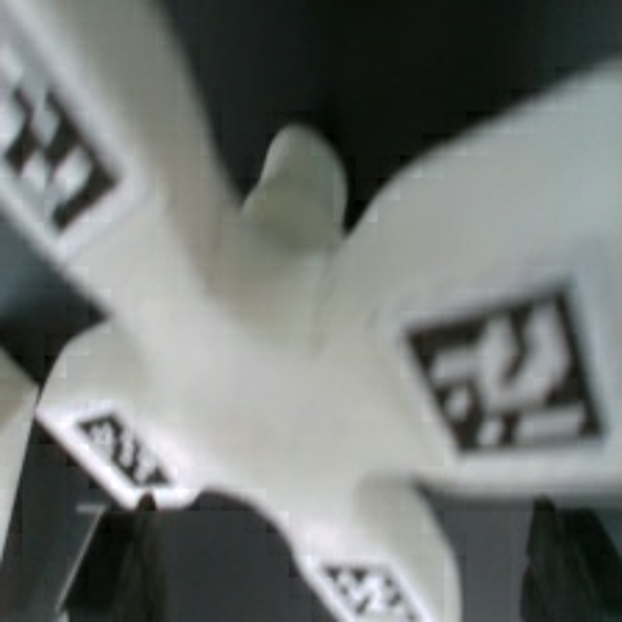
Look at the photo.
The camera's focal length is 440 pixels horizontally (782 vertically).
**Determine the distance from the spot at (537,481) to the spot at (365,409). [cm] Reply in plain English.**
~2.4 centimetres

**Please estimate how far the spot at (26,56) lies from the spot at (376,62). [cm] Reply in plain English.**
About 6.5 centimetres apart.

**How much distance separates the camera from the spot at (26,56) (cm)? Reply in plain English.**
Maybe 4.9 centimetres.

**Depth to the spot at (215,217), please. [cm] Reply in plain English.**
I'd estimate 6.4 centimetres.

